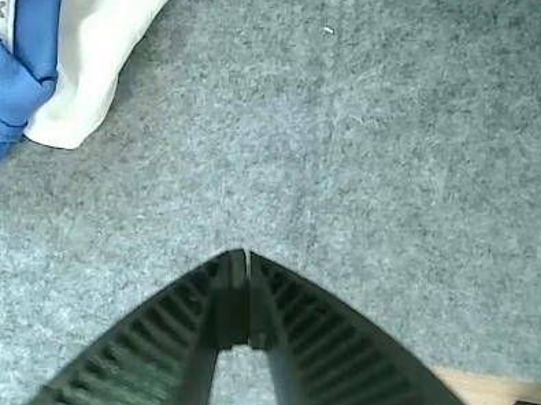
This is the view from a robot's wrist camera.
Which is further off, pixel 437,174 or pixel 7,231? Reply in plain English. The farther one is pixel 7,231.
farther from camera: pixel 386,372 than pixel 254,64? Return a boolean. False
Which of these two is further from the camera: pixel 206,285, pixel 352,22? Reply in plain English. Pixel 352,22.
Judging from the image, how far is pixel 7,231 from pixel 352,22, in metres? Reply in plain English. Straight line: 0.172 m.
